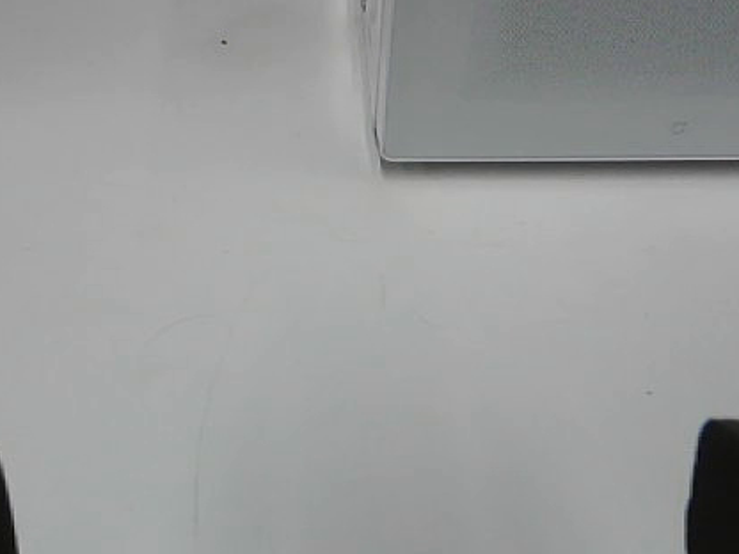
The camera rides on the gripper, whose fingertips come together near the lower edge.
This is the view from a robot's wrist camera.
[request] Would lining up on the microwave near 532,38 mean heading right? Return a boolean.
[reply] True
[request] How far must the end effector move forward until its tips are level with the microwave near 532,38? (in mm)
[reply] Approximately 385mm.
